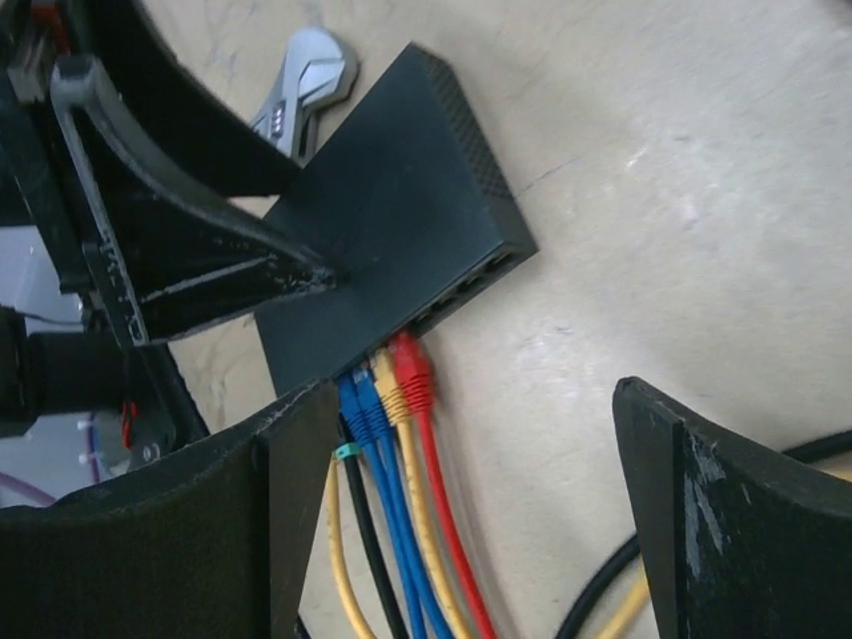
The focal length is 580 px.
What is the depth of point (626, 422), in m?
0.139
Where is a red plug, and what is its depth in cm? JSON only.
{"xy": [409, 358], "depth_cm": 24.7}
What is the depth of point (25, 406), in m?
0.380
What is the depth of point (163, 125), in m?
0.248
